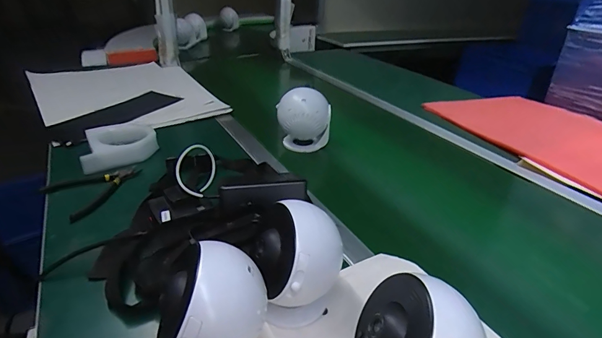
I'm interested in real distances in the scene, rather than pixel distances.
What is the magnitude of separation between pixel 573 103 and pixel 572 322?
2.317 feet

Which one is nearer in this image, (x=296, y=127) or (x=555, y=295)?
(x=296, y=127)

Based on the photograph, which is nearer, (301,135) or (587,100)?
(301,135)

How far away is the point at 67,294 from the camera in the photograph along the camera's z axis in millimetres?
426

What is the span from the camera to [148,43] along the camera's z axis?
153.7cm

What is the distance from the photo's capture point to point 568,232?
3.827ft

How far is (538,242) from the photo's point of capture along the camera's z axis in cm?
122.0

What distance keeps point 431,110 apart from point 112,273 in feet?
2.904

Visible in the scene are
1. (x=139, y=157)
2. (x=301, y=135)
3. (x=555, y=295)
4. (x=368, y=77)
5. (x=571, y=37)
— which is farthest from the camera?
(x=368, y=77)

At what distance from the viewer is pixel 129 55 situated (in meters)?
1.306

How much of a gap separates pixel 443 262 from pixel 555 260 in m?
0.364

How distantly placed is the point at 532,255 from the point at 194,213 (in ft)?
3.958

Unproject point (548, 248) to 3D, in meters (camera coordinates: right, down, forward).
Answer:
(0.819, 0.263, 1.206)

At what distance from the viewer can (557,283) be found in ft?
3.940

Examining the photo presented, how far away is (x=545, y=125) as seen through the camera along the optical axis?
3.267 ft

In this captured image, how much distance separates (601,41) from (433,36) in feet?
4.503

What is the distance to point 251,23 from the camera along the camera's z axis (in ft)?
7.337

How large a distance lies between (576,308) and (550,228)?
267mm

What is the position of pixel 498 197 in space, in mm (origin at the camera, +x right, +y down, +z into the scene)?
(683, 100, 1261)

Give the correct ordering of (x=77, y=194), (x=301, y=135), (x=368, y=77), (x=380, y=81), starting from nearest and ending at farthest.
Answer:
(x=77, y=194)
(x=301, y=135)
(x=380, y=81)
(x=368, y=77)

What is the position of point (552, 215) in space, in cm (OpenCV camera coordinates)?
(81.3, 15.1, 117.9)

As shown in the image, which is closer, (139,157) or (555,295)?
(139,157)

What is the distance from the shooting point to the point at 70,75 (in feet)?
4.035
